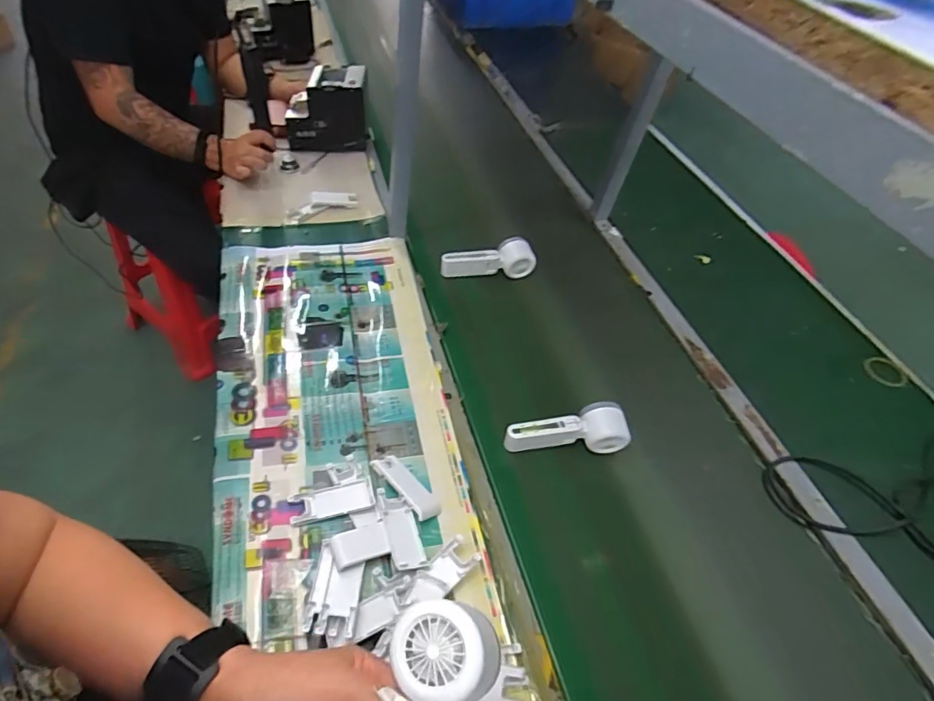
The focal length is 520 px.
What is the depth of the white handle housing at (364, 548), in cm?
61.1
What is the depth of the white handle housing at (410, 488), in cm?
67.2
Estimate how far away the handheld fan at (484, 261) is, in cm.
97.9
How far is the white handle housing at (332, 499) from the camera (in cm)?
65.4
